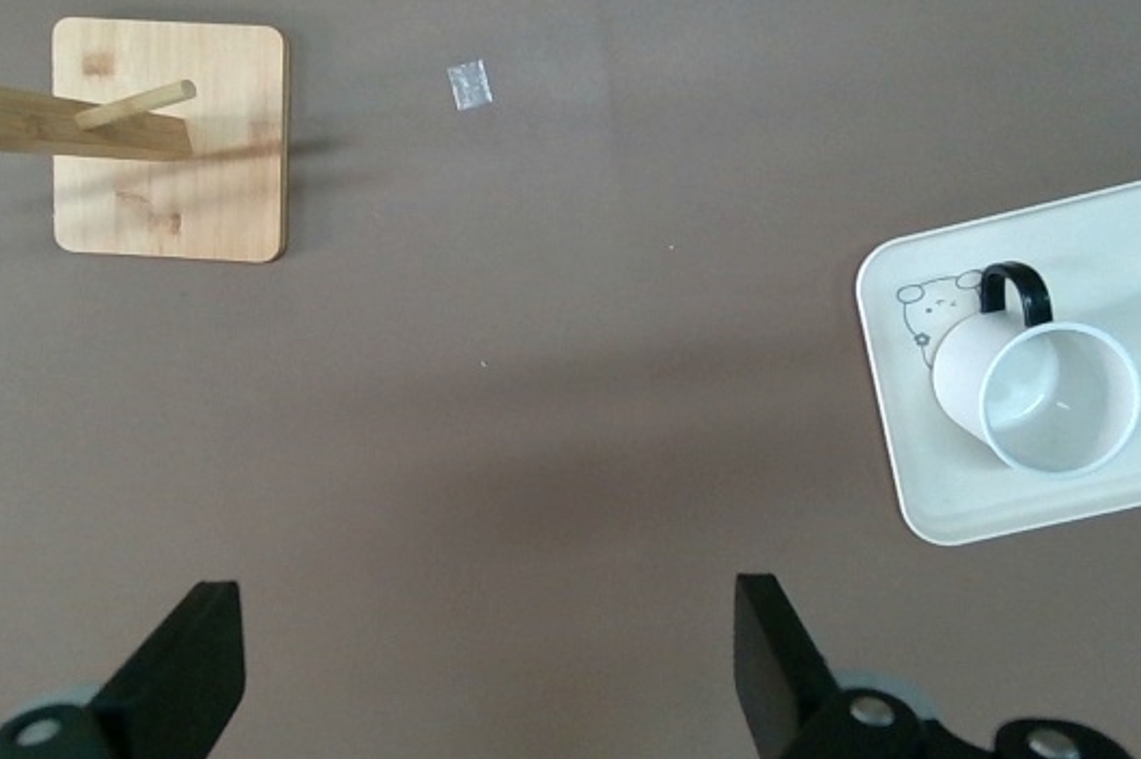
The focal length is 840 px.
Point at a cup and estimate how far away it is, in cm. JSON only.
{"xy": [1049, 391], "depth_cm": 57.1}
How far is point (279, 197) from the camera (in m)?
0.573
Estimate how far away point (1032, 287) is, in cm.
50.9
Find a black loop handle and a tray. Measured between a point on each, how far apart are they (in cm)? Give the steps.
Black loop handle: pixel (1025, 281), depth ≈ 51.4 cm
Tray: pixel (1116, 251), depth ≈ 56.0 cm
Offset across the image ≈ 9.1 cm
Depth offset = 56.0 − 51.4 = 4.6 cm
Straight-line distance = √(offset across the image² + depth offset²) = √(9.1² + 4.6²) = 10.2 cm
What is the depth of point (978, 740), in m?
0.595
